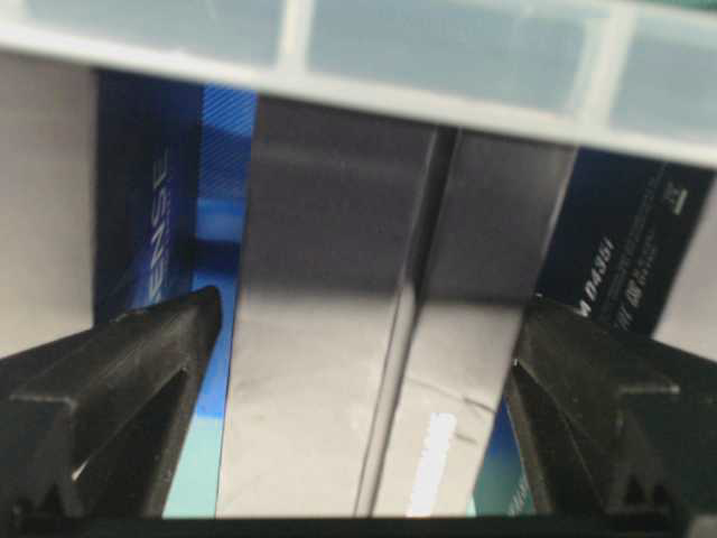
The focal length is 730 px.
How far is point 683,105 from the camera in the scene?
0.072m

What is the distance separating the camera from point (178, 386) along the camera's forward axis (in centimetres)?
13.7

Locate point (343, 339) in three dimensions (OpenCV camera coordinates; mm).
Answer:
(-2, 11, 139)

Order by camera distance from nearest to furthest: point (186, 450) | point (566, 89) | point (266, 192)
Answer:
point (566, 89) < point (266, 192) < point (186, 450)

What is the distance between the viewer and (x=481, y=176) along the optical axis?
123 mm

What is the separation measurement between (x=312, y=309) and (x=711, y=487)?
0.076 meters

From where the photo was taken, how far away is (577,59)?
0.238 feet

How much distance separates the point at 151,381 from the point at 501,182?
0.068 meters

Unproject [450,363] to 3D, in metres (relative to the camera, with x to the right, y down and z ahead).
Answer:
(0.019, 0.016, 0.141)

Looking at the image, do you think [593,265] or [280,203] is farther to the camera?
[593,265]

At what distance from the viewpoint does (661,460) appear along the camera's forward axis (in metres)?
0.082

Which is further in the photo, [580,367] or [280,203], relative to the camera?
[280,203]

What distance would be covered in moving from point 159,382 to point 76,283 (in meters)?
0.029

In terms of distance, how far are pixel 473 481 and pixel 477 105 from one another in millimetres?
103

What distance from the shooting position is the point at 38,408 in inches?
3.62

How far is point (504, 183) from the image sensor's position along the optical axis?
12.3 cm

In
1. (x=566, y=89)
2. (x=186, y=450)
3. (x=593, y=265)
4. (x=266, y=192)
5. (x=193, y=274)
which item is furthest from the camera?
(x=186, y=450)

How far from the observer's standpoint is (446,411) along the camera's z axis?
146mm

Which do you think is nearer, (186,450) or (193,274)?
(193,274)

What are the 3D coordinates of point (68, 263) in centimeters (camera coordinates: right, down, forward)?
(-5.4, -0.3, 13.7)

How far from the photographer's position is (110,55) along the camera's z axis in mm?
71

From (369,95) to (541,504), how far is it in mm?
85

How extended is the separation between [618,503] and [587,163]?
0.358 feet
